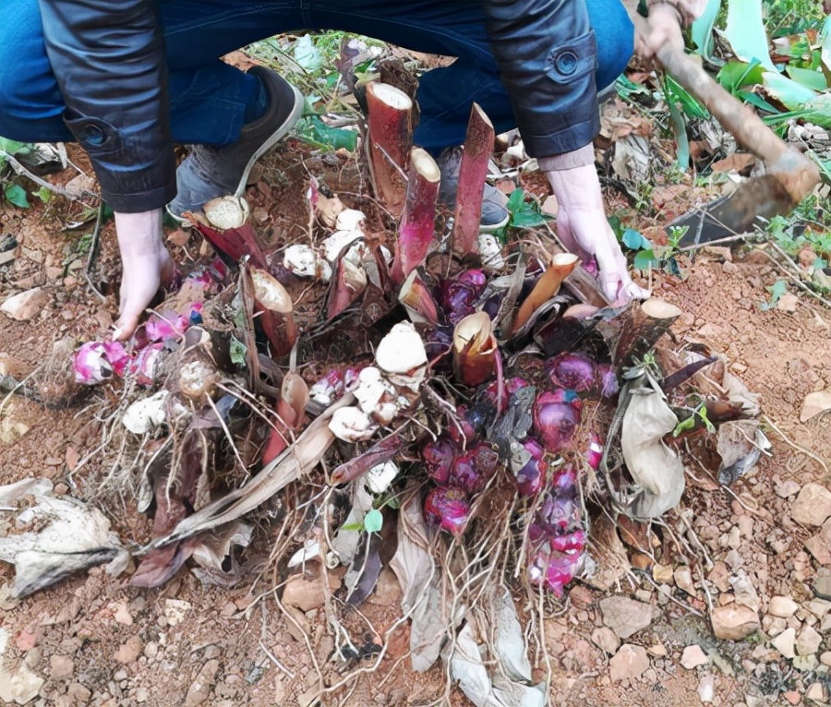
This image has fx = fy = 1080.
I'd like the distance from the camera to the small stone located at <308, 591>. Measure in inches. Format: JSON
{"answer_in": 42.8}
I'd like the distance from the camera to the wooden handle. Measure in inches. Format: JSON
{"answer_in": 50.5}
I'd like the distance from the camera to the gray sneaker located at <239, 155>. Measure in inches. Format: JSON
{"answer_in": 53.0}
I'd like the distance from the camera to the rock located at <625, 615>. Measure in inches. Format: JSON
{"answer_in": 42.6}
